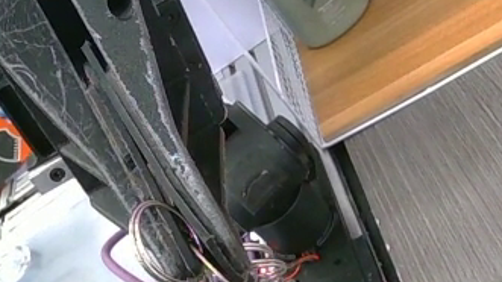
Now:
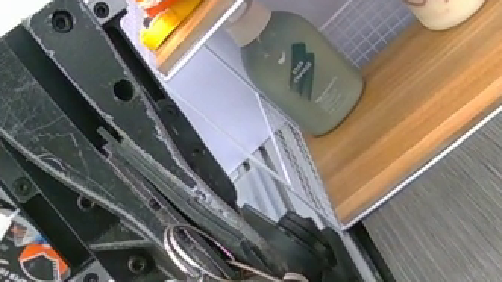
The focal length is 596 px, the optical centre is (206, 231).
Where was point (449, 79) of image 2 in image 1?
[458, 9]
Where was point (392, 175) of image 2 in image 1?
[383, 98]
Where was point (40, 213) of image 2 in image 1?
moved
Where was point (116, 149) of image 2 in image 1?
moved
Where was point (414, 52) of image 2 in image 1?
out of view
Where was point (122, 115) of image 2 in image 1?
moved
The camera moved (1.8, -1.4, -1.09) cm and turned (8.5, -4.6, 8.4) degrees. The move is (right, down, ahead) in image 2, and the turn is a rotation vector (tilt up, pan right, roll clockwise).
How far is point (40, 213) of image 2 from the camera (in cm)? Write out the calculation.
Match in image 1: it moved, so can't triangulate
Depth ≈ 22.1 cm
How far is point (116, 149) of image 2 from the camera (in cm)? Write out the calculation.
Match in image 1: it moved, so can't triangulate
Depth ≈ 19.0 cm
